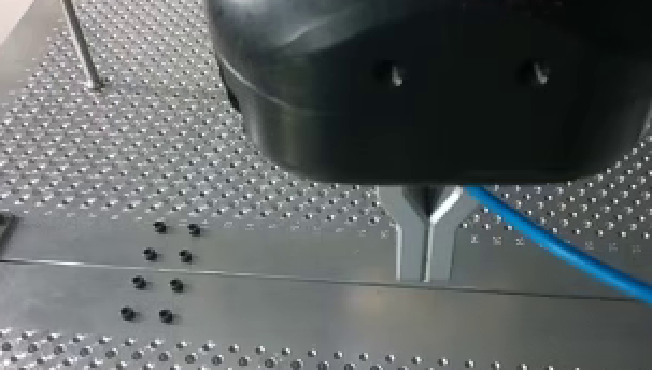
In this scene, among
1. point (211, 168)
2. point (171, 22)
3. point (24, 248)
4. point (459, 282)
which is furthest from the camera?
point (171, 22)

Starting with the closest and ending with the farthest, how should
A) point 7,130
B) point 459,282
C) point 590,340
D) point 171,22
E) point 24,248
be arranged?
1. point 590,340
2. point 459,282
3. point 24,248
4. point 7,130
5. point 171,22

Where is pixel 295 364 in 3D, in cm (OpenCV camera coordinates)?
(-2.3, 13.6, 49.0)

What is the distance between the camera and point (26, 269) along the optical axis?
0.560 metres

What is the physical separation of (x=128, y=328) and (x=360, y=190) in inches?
9.25

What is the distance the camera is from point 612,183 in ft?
1.985

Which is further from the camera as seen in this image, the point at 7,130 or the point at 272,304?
the point at 7,130

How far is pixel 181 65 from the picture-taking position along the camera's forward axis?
29.82 inches

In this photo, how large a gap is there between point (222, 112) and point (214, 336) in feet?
0.891

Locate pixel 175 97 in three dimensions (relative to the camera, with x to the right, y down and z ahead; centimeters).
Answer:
(-15.9, -9.2, 71.8)

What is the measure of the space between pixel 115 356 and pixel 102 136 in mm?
258

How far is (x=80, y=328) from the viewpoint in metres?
0.518

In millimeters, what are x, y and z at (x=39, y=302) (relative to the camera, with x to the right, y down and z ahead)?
(-228, 94, 537)

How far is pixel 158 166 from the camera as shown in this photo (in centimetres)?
64.4

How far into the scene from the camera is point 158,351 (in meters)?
0.500

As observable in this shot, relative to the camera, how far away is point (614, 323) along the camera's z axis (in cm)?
49.9

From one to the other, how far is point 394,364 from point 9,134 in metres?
0.454

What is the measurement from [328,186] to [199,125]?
0.159 m

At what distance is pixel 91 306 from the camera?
1.745 ft

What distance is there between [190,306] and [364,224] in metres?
0.165

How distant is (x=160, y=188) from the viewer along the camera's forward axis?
62.4 cm

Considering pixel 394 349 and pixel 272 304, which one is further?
pixel 272 304
